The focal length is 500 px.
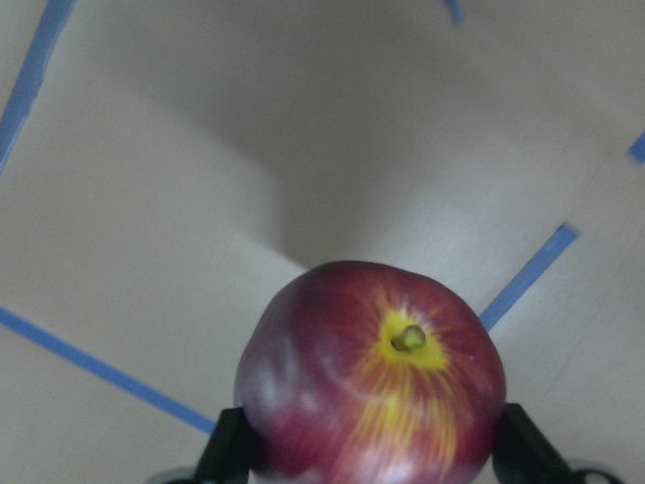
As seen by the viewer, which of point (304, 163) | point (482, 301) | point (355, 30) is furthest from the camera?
point (482, 301)

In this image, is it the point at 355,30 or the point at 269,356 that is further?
the point at 355,30

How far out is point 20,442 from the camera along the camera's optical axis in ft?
0.948

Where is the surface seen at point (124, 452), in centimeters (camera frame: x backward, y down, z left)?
(-28.9, 12.3, 11.5)

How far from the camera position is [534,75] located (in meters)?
0.206

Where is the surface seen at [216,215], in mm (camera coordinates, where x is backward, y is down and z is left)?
(-234, -12, 50)

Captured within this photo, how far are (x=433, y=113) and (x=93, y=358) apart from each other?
0.700 feet

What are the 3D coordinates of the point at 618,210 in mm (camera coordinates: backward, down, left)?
(-226, -15, -137)

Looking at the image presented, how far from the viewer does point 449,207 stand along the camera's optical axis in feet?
0.751

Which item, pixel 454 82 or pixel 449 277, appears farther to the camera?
pixel 449 277

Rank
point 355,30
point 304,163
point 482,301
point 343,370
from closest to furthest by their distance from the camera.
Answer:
point 343,370 < point 355,30 < point 304,163 < point 482,301

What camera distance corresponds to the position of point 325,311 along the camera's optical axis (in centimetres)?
14.3

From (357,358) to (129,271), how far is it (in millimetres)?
155

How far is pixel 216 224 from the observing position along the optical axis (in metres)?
0.236

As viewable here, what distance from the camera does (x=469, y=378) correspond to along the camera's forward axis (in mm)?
137

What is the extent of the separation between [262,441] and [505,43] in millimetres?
177

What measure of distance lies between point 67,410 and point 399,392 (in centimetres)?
22.9

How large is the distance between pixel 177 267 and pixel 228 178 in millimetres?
53

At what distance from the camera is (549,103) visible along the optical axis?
21.1 cm

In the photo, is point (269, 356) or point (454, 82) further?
point (454, 82)

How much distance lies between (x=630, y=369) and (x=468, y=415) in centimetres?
17.7

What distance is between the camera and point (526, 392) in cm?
26.5

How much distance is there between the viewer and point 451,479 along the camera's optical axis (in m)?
0.130
